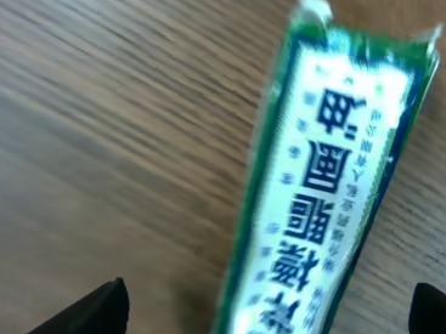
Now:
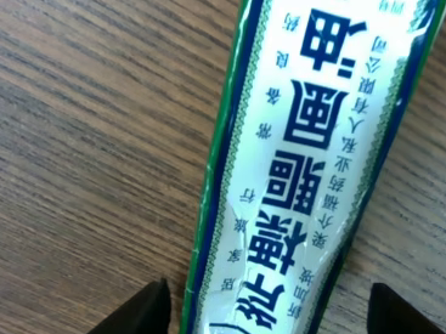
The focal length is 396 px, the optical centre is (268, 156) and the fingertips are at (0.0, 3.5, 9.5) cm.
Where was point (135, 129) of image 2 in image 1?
[176, 170]
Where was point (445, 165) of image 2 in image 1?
[435, 204]
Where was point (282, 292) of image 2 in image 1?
[298, 306]
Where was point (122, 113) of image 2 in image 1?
[165, 156]
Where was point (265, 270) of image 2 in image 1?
[284, 289]
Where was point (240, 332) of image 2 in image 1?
out of view
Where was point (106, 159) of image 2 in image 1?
[150, 194]
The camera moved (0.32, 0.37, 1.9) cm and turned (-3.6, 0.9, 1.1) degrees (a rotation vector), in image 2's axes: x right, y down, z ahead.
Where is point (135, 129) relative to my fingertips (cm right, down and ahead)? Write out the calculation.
In image 1: (176, 170)
Lens distortion: small
Corrected for the turn = (176, 170) rotated by (3.6, -0.9, -1.1) degrees = (170, 147)
Shift in x = 170 - 135 = 35 px
Pixels from centre = 170 - 268 = -98 px
Depth = (focal length * move right - pixels from centre * move ahead) / shift = (396 * 0.32 - (-98) * 1.9) / 35 = (126.72 - (-186.2)) / 35 = 312.92 / 35 = 8.9 cm
Right of the camera = (x - centre x) * depth / focal length = (135 - 268) * 8.9 / 396 = -3.0 cm
Down from the camera = (y - centre y) * depth / focal length = (129 - 156) * 8.9 / 396 = -0.6 cm
Offset = (right, down, depth) - fingertips = (-3.0, -0.6, 8.9) - (0.0, 3.5, 9.5) = (-3.0, -4.1, -0.6) cm
Would closing now pinch that exact spot? no
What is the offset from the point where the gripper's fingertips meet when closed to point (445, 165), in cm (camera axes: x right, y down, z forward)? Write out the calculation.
In image 1: (435, 204)
Lens distortion: small
Corrected for the turn = (435, 204) rotated by (3.6, -0.9, -1.1) degrees = (427, 176)
Shift in x = 427 - 445 = -18 px
Pixels from centre = 427 - 268 = 159 px
Depth = (focal length * move right - pixels from centre * move ahead) / shift = (396 * 0.32 - 159 * 1.9) / (-18) = (126.72 - 302.1) / (-18) = -175.38 / (-18) = 9.7 cm
Right of the camera = (x - centre x) * depth / focal length = (445 - 268) * 9.7 / 396 = 4.3 cm
Down from the camera = (y - centre y) * depth / focal length = (165 - 156) * 9.7 / 396 = 0.2 cm
Offset = (right, down, depth) - fingertips = (4.3, 0.2, 9.7) - (0.0, 3.5, 9.5) = (4.3, -3.3, 0.2) cm
Would closing now pinch that exact spot? no
